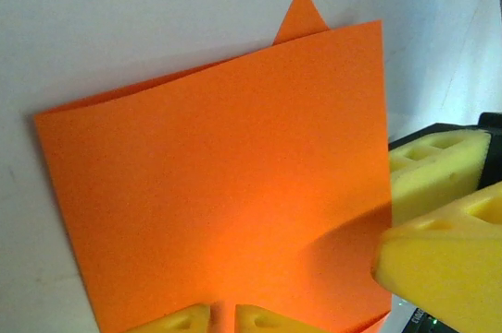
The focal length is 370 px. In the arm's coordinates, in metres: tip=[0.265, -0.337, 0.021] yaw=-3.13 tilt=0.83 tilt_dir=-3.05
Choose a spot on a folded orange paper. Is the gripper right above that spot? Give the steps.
Folded orange paper: pixel (223, 179)
Where the gripper would land: (220, 322)
Gap right in the picture ≈ 0.001 m
Gap up in the picture ≈ 0.039 m
Picture right, in the arm's axes = (cos(yaw), sin(yaw)) = (cos(-3.13), sin(-3.13)) = (-1.000, -0.012)
Picture up, in the arm's axes = (-sin(yaw), cos(yaw)) = (0.012, -1.000)
Move = gap right · picture right + gap up · picture up = 0.001 · (-1.000, -0.012) + 0.039 · (0.012, -1.000) = (-0.001, -0.039) m
Target = tip + move = (0.265, -0.337) + (-0.001, -0.039) = (0.264, -0.376) m
Length of the move = √((-0.001)² + (-0.039)²) = 0.039 m
Lined up (within 0.02 m)? 0.039 ≥ 0.02, so no
